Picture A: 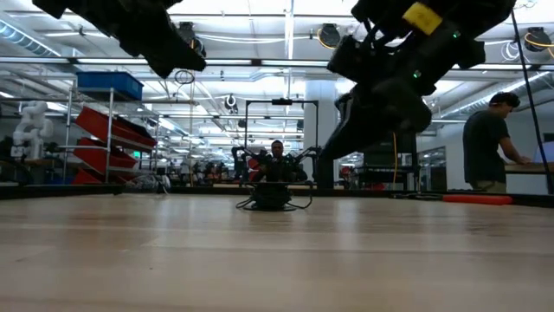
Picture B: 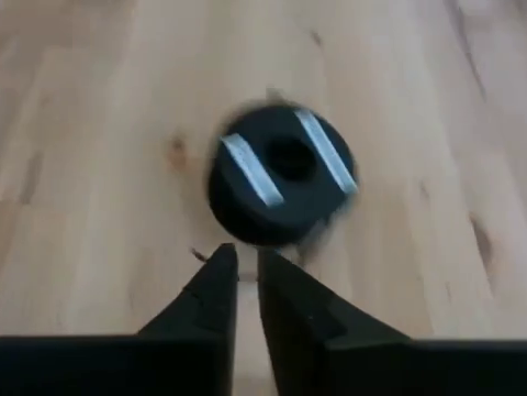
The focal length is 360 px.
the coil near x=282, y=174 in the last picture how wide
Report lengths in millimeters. To fit around the coil near x=282, y=174 in the last picture, the fingers should spread 62 millimetres.
